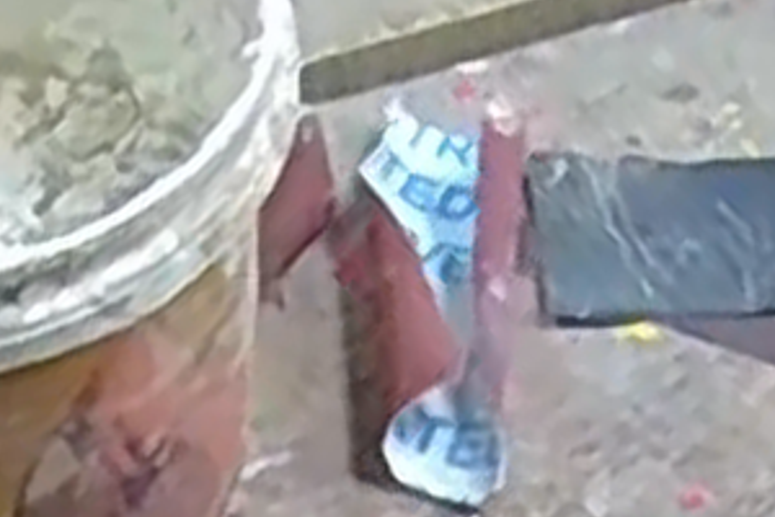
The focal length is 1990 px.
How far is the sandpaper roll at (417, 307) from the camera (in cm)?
44.7
